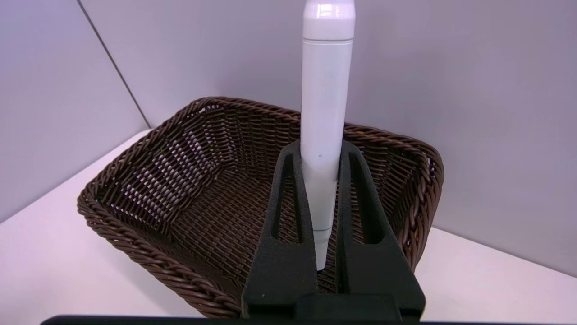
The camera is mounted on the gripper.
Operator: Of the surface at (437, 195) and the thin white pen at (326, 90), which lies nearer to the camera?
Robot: The thin white pen at (326, 90)
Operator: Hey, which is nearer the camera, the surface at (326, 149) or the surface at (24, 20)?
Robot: The surface at (326, 149)
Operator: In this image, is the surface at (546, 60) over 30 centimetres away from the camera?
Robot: No
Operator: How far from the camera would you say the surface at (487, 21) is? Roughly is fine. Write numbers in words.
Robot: Eighteen centimetres
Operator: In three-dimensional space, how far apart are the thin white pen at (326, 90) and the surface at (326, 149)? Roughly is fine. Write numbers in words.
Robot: Two centimetres
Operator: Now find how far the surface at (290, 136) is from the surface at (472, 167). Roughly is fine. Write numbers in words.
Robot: Eighteen centimetres
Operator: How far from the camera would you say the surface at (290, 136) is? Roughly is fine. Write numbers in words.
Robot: Thirty-two centimetres
